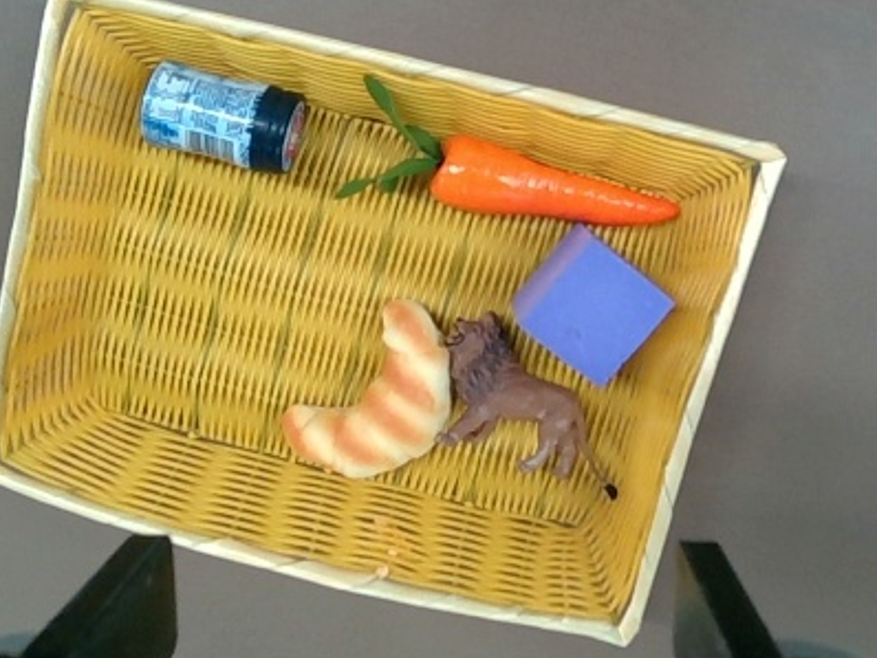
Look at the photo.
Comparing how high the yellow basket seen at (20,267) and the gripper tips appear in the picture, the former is higher.
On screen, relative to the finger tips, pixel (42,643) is lower.
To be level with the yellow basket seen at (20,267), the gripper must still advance 304 millimetres.
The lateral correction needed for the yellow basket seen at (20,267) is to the left.
